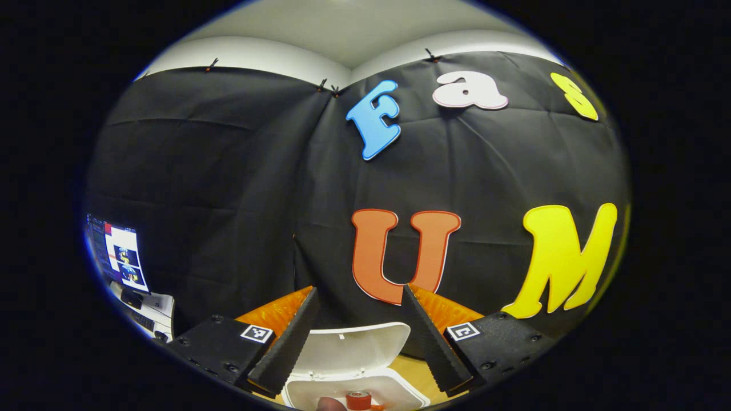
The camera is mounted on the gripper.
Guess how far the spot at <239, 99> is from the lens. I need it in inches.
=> 18.4in
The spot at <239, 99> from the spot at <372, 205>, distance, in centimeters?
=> 71.5cm
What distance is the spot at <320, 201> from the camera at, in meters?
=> 0.604m
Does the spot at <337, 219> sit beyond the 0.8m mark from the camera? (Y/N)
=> N
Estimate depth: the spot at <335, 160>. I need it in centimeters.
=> 62.4cm
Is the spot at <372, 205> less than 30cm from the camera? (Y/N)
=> N
